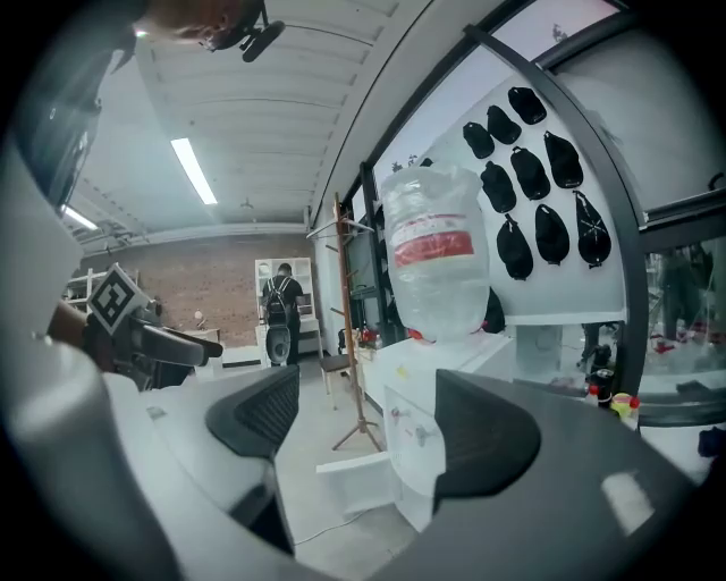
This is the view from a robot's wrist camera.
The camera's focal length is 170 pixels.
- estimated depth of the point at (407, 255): 39.8 centimeters
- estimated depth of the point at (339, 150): 157.7 centimeters
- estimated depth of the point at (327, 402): 154.8 centimeters
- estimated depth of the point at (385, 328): 161.8 centimeters
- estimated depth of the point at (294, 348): 200.9 centimeters
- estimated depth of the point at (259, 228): 280.2 centimeters
